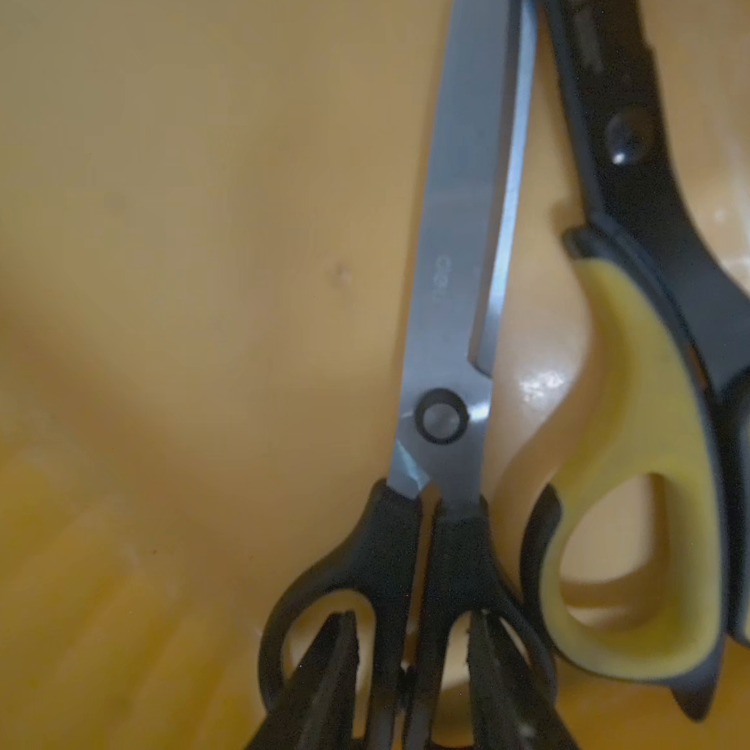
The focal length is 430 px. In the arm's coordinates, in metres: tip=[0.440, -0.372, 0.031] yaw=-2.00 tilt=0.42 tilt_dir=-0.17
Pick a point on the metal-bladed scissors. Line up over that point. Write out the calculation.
Metal-bladed scissors: at (489, 52)
Spot straight below the gripper: (421, 618)
Gap right in the image ≈ 0.014 m
Gap up in the image ≈ 0.102 m
Image right, in the arm's axes = (cos(yaw), sin(yaw)) = (cos(-2.00), sin(-2.00)) = (-0.416, -0.909)
Image up, in the arm's axes = (-sin(yaw), cos(yaw)) = (0.909, -0.416)
Move = gap right × image right + gap up × image up = 0.014 × (-0.416, -0.909) + 0.102 × (0.909, -0.416) = (0.087, -0.055) m
Goal = tip + move = (0.440, -0.372) + (0.087, -0.055) = (0.527, -0.427) m
Distance to move = √(0.087² + (-0.055)²) = 0.103 m
Already lined up (within 0.02 m)? 0.103 ≥ 0.02, so no
